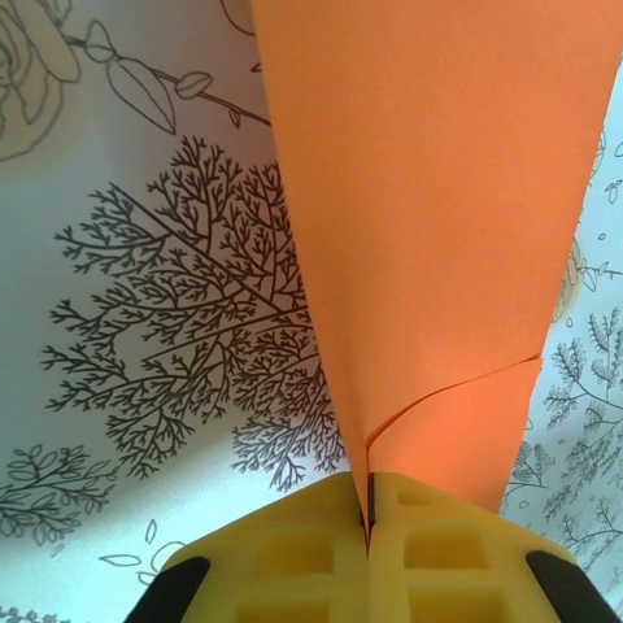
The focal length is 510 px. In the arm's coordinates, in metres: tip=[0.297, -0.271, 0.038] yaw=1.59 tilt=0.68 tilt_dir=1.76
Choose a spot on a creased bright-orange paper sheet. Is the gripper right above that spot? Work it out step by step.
Creased bright-orange paper sheet: at (438, 123)
Going straight down, the gripper lands at: (299, 441)
Error right in the picture ≈ 0.030 m
Error up in the picture ≈ 0.064 m
Picture right, in the arm's axes = (cos(yaw), sin(yaw)) = (cos(1.59), sin(1.59)) = (-0.019, 1.000)
Picture up, in the arm's axes = (-sin(yaw), cos(yaw)) = (-1.000, -0.019)
Move = error right * picture right + error up * picture up = 0.030 * (-0.019, 1.000) + 0.064 * (-1.000, -0.019) = (-0.065, 0.029) m
New position = tip + move = (0.297, -0.271) + (-0.065, 0.029) = (0.232, -0.242) m
Distance to move = sqrt((-0.065)^2 + 0.029^2) = 0.071 m
Lined up (within 0.02 m)? 0.071 >= 0.02, so no
